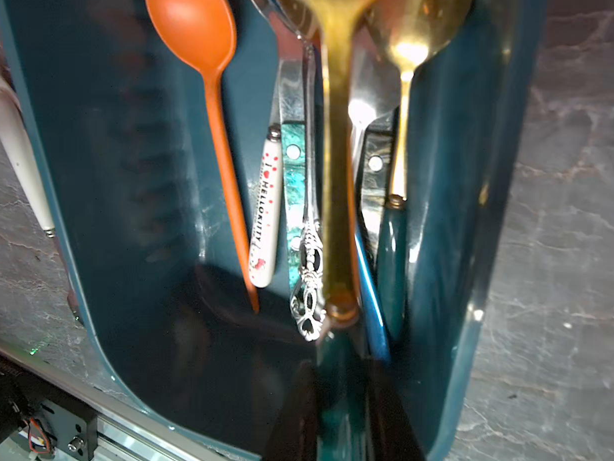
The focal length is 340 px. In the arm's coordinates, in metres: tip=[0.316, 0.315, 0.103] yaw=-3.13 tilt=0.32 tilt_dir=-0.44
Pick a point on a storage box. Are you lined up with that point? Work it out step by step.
Storage box: at (96, 114)
Where the gripper would land: (342, 382)
Offset right in the image ~ -0.120 m
Offset up in the image ~ 0.060 m
Image right, in the arm's axes = (cos(yaw), sin(yaw)) = (cos(-3.13), sin(-3.13)) = (-1.000, -0.012)
Image up, in the arm's axes = (-sin(yaw), cos(yaw)) = (0.012, -1.000)
Move = offset right * image right + offset up * image up = -0.120 * (-1.000, -0.012) + 0.060 * (0.012, -1.000) = (0.121, -0.059) m
Target = tip + move = (0.316, 0.315) + (0.121, -0.059) = (0.437, 0.256) m
Distance to move = sqrt(0.121**2 + (-0.059)**2) = 0.135 m
Lined up (within 0.02 m)? 0.135 >= 0.02, so no
